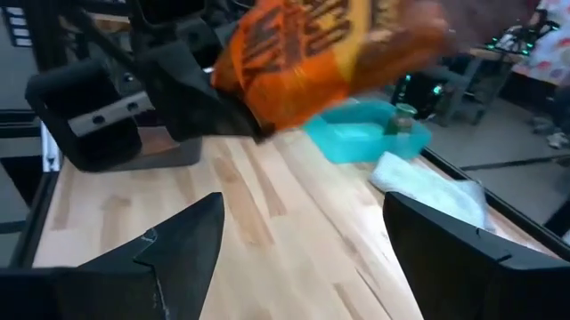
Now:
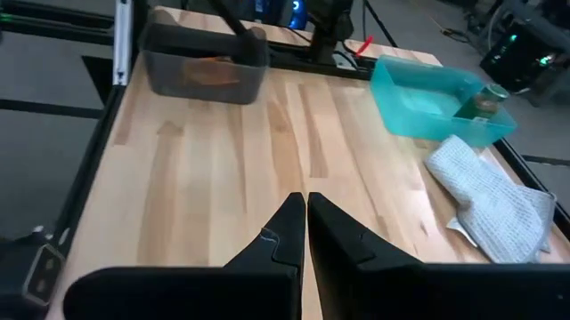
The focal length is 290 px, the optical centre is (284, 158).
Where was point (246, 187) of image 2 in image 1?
hidden
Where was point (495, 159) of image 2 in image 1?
[425, 165]
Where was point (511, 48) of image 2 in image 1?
[409, 85]
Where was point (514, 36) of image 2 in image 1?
[408, 76]
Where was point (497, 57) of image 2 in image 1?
[401, 94]
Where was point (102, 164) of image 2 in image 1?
[39, 254]
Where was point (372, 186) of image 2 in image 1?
[330, 211]
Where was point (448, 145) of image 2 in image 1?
[384, 161]
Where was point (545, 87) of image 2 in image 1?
[445, 110]
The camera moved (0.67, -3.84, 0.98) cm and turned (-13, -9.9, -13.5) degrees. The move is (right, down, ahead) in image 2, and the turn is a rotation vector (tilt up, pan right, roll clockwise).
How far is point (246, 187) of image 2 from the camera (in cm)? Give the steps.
In image 1: hidden, so can't triangulate
Depth by eye ~ 40.2 cm
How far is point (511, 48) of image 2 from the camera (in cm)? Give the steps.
In image 1: (409, 85)
Lens distortion: small
Corrected for the turn = (409, 85) rotated by (13, 9.9, 13.5) degrees = (513, 43)
Disparity in y = 43 - 48 = -5 px, too small to triangulate
Depth by eye ~ 301.7 cm
